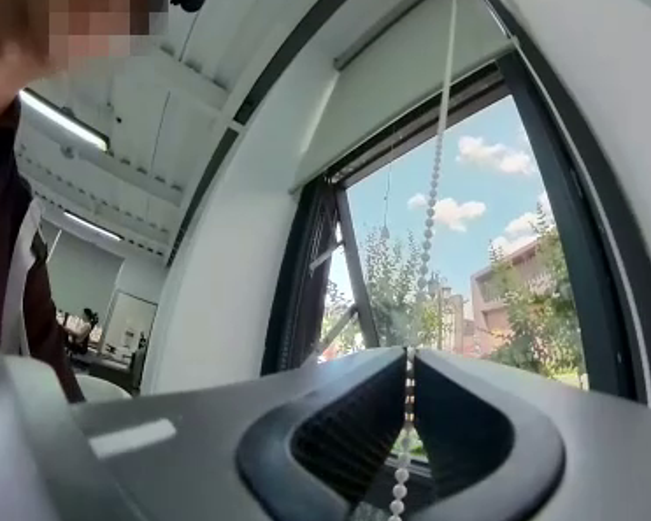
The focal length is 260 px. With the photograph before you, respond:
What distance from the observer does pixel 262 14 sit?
1.17 m

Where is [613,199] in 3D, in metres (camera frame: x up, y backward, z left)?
(0.054, -0.152, -0.272)

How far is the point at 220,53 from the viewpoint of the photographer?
4.769 ft

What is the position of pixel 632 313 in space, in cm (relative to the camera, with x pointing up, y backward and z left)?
(-5.9, -13.0, -25.6)

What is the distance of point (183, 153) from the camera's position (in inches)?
96.24

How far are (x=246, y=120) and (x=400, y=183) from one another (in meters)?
1.53

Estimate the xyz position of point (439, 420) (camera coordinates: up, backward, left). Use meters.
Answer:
(-0.059, -0.084, -0.037)

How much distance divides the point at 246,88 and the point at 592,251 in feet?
5.92

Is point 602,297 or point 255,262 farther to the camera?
point 255,262

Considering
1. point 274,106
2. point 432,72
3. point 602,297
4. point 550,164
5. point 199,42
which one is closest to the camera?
point 602,297

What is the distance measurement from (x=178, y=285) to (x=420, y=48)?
2.781ft

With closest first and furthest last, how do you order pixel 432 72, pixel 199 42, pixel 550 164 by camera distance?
pixel 550 164
pixel 432 72
pixel 199 42

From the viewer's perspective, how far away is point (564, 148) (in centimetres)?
23.8

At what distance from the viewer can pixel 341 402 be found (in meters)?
0.08

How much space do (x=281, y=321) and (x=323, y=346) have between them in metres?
0.14

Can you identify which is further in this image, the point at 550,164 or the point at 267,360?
the point at 267,360

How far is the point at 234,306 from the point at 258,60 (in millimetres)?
1320

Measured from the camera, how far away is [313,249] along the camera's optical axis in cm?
79.8

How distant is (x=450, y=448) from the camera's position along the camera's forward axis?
7.8 centimetres

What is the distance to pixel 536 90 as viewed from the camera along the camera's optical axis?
282 millimetres

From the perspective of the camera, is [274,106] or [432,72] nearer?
[432,72]

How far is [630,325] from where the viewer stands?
0.13 metres

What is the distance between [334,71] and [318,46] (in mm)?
148
